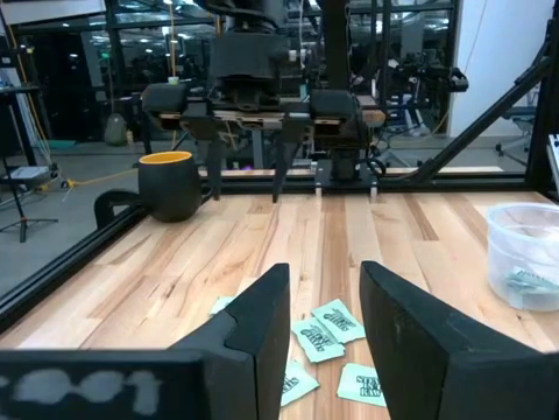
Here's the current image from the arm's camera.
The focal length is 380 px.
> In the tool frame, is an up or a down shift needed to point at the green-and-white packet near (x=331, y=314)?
Down
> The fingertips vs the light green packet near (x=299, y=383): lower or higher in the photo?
Higher
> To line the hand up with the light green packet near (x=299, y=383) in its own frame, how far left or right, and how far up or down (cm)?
Left 0.6 cm and down 17.8 cm
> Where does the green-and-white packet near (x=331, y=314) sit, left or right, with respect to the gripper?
Right
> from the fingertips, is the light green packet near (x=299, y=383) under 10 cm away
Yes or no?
No
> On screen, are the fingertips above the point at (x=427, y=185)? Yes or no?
No
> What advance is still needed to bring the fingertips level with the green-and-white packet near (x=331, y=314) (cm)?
About 23.3 cm
